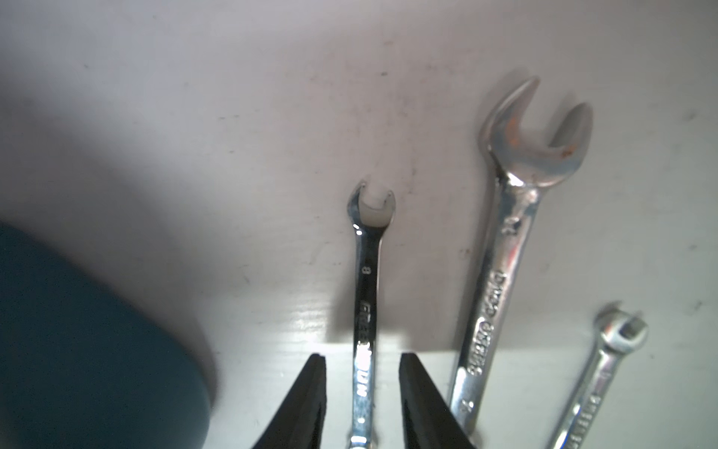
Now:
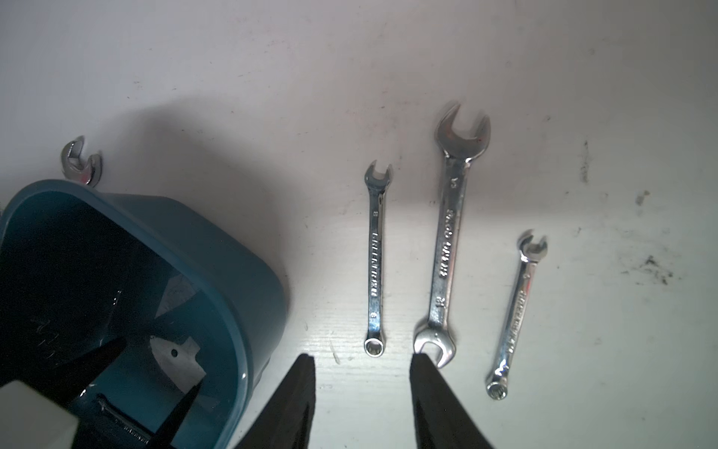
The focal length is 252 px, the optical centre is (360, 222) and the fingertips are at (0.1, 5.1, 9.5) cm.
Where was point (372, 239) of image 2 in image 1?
[361, 310]
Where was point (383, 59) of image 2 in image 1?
out of view
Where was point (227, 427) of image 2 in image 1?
out of view
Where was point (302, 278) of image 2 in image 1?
[244, 356]
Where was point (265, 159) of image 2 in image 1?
[164, 163]
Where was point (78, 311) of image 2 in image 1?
out of view
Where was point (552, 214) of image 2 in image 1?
[662, 279]
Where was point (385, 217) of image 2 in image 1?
[382, 273]
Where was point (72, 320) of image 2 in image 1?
out of view
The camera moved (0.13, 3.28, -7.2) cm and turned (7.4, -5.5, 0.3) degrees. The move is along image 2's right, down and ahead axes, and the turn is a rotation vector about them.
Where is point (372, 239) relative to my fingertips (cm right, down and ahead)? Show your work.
Match in image 1: (361, 310)
Lens distortion: small
With the camera's turn undone = (361, 310) rotated by (-7.4, 5.5, -0.3) degrees = (387, 349)
Disparity in y = 349 − 239 = 110 px
Pixels from centre = 349 − 222 = 127 px
Depth = (focal length × move down − pixels from centre × move ahead) / disparity = (252 × 3.28 − 127 × (-7.2)) / 110 = (826.56 − (-914.4)) / 110 = 1740.96 / 110 = 15.8 cm
Right of the camera = (x − centre x) × depth / focal length = (372 − 360) × 15.8 / 252 = 0.8 cm
Down from the camera = (y − centre y) × depth / focal length = (239 − 222) × 15.8 / 252 = 1.1 cm
From the fingertips = (right, down, depth) − fingertips = (0.8, 1.1, 15.8) − (0.1, 5.1, 9.5) = (0.7, -4.0, 6.3) cm
Between the fingers? no
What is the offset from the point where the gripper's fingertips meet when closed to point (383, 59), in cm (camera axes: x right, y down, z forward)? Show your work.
Match in image 1: out of view, so can't triangulate
Depth by eye ≈ 15.4 cm
Right of the camera ≈ 1.4 cm
Down from the camera ≈ -9.3 cm
From the fingertips = (right, down, depth) − fingertips = (1.4, -9.3, 15.4) − (0.1, 5.1, 9.5) = (1.3, -14.4, 5.9) cm
Between the fingers? no
